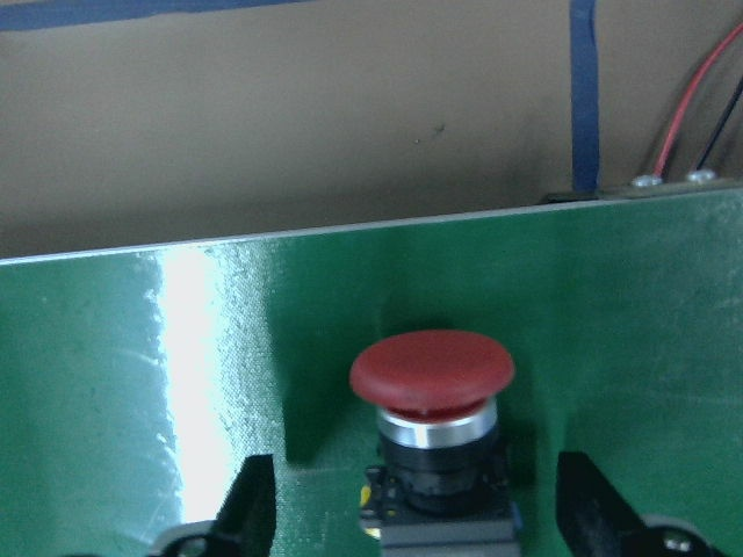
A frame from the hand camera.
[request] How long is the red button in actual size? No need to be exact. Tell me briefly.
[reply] It comes to about 0.04 meters.
